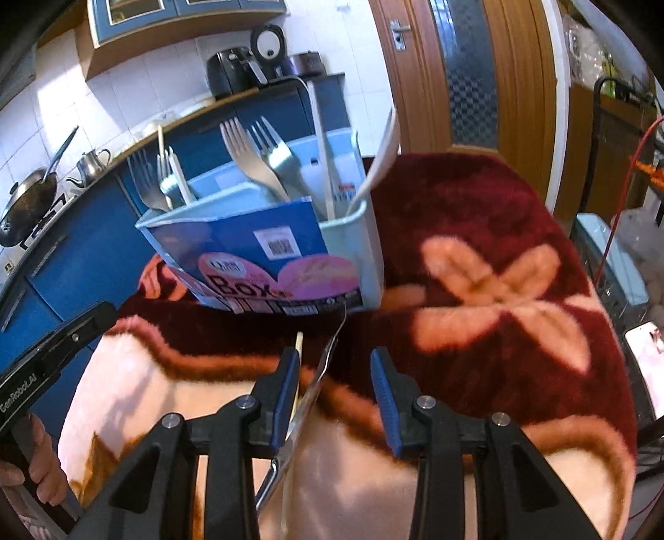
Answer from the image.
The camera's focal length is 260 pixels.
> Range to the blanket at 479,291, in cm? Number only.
19.1
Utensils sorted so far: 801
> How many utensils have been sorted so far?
801 utensils
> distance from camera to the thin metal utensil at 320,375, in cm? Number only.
15.3
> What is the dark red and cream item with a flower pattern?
It is a fuzzy blanket.
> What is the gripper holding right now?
Nothing that can be seen.
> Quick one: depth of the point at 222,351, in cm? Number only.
18.8
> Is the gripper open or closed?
The gripper is open.
